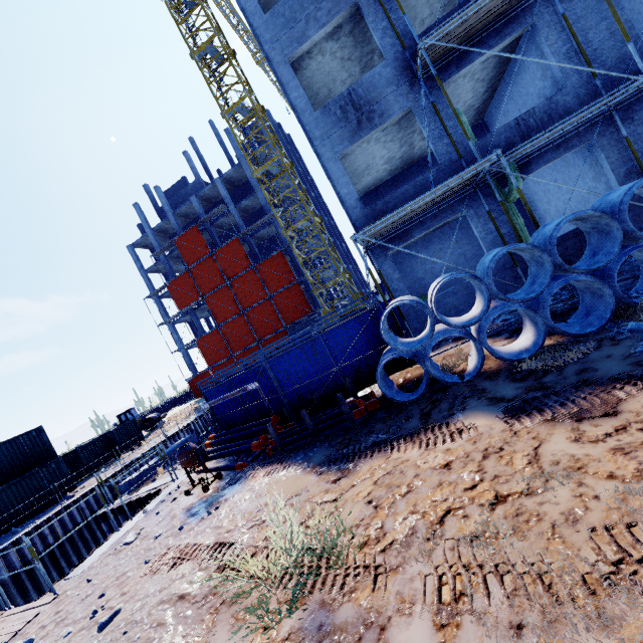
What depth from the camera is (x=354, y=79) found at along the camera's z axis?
15.5m

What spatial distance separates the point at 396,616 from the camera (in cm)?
300

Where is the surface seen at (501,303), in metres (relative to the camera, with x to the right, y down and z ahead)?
(3.88, -0.38, 6.92)

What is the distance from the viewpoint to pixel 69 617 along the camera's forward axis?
580cm

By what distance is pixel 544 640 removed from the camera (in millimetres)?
2295

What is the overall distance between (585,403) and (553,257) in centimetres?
336

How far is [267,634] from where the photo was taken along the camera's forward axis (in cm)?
360

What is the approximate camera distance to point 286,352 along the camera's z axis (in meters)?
9.88

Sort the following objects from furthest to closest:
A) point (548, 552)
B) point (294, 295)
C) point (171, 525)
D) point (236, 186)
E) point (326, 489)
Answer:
1. point (236, 186)
2. point (294, 295)
3. point (171, 525)
4. point (326, 489)
5. point (548, 552)

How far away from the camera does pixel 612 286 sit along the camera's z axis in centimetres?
625

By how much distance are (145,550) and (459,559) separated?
22.8ft

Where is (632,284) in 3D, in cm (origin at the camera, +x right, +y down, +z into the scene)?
(724, -85, 749)

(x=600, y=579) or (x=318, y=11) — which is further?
(x=318, y=11)

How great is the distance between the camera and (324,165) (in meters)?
12.1

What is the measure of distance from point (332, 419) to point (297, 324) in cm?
3121

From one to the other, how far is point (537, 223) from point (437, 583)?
7.80 metres

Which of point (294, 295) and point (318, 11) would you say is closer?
point (318, 11)

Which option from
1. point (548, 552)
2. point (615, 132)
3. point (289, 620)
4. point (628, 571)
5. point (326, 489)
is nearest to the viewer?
point (628, 571)

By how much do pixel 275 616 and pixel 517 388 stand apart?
17.0ft

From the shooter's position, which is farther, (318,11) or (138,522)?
(318,11)

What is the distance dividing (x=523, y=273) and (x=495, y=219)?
2045mm

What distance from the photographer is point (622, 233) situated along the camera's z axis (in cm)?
617

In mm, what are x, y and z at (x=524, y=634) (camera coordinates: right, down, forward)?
(1520, 2339, 2402)
